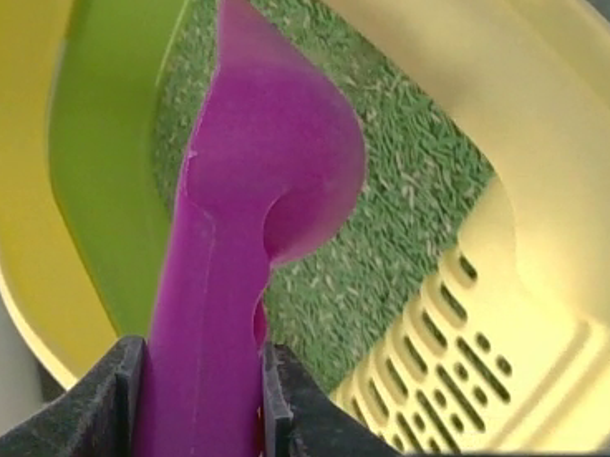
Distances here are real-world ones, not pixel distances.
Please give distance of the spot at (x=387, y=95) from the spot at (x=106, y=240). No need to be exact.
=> 21 cm or so.
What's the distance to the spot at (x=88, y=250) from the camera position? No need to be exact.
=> Estimated at 43 cm.
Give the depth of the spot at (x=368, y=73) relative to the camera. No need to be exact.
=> Depth: 34 cm.
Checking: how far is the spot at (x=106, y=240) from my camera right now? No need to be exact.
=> The camera is 45 cm from the spot at (x=106, y=240).
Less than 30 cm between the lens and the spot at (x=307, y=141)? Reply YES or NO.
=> YES
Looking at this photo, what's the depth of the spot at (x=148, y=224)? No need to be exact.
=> Roughly 47 cm.
